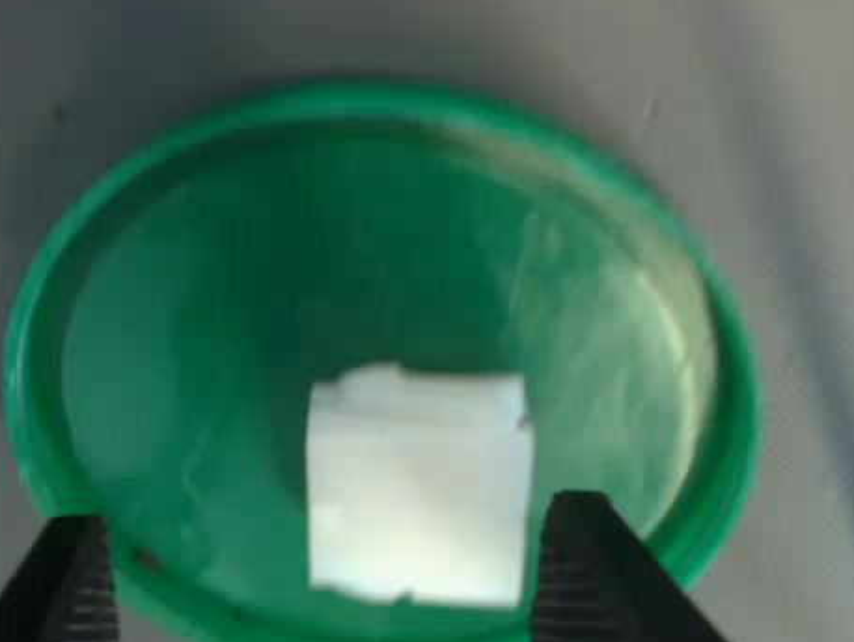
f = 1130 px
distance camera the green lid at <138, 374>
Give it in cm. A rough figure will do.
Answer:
14 centimetres
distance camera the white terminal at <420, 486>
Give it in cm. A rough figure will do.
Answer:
14 centimetres
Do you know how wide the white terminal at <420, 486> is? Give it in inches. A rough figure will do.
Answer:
1 inch
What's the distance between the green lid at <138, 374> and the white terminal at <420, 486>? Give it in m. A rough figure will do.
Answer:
0.04 metres
